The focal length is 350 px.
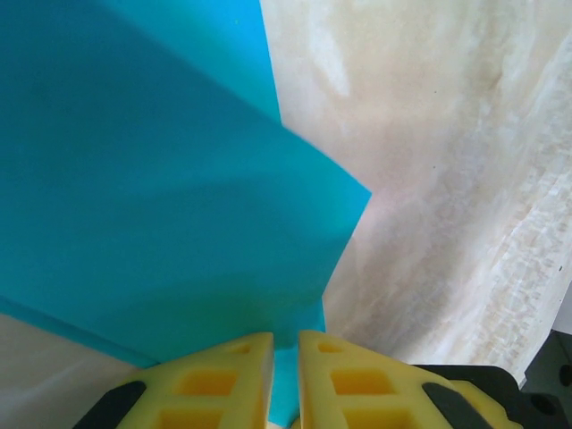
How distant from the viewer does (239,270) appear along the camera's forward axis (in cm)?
7.8

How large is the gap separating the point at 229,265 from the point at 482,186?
0.426 feet

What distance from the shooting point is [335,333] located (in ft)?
0.379

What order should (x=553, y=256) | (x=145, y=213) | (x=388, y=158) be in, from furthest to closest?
(x=553, y=256) > (x=388, y=158) > (x=145, y=213)

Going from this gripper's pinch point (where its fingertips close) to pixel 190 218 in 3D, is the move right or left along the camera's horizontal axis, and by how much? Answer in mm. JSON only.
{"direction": "left", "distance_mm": 18}

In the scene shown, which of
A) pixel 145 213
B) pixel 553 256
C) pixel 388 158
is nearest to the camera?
pixel 145 213

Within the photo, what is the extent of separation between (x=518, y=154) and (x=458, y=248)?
0.058 m

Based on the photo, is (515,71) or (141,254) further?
(515,71)

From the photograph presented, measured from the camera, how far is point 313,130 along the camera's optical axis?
0.080m

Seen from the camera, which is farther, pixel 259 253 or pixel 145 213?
pixel 259 253

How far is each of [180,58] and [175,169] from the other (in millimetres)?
18

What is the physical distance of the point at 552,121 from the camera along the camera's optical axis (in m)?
0.187

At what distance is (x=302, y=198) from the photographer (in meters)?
0.084

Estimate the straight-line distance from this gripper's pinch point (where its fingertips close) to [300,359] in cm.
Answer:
1.4

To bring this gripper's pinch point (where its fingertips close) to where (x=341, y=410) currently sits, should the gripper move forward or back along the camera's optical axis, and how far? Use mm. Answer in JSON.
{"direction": "back", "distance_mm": 37}

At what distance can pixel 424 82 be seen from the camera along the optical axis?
10.1 centimetres

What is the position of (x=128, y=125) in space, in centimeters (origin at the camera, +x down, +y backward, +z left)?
(-1.4, -5.4, 2.3)

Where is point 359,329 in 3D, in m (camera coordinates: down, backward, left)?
(0.040, -0.125, -0.028)

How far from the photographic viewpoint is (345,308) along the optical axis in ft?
0.374

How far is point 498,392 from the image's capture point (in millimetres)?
88

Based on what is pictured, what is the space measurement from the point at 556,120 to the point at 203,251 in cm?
21.5

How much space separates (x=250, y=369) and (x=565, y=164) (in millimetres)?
267

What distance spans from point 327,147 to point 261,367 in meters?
0.052

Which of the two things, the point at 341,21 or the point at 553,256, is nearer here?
the point at 341,21

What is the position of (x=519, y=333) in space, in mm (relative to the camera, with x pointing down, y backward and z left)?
(113, -339, -234)

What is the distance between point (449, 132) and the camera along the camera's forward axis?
4.71 inches

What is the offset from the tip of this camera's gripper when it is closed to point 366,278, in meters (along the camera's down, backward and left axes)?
(-0.014, -0.023, -0.028)
